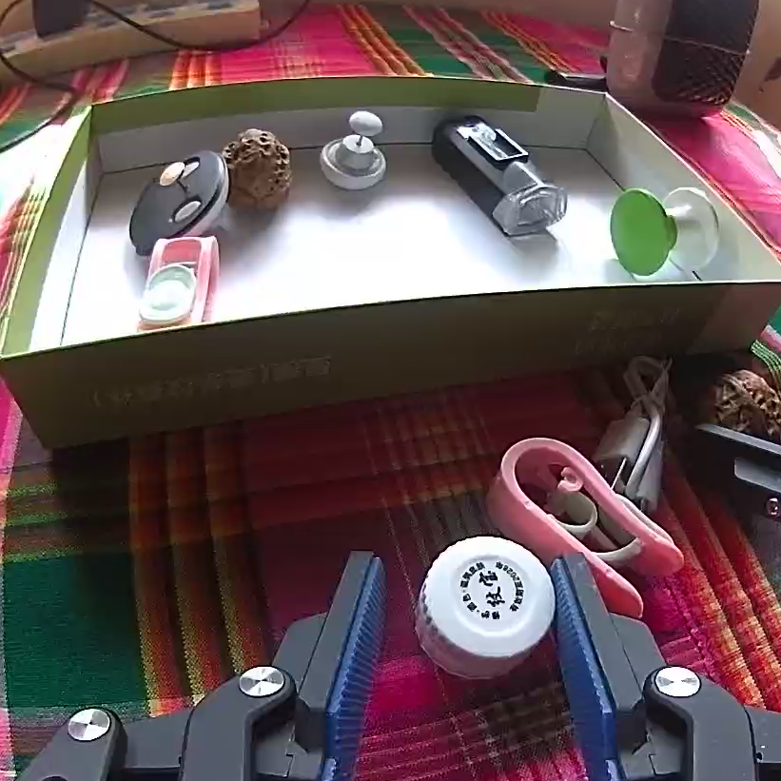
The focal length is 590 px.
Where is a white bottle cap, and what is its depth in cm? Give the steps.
Pixel: (485, 605)
Edges: (430, 566), (535, 648)
Apparent size = √((535 - 430)² + (648 - 566)²) = 133 px
Actual size ≈ 2.5 cm
Distance = focal length × actual size / apparent size = 590 × 2.5 / 133 = 11.1 cm
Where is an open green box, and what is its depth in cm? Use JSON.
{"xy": [369, 346], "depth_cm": 13.8}
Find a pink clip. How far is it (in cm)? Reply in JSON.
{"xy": [583, 503], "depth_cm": 13.6}
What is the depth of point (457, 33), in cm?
40.4
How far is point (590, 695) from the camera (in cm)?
7.9
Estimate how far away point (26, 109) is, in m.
0.24
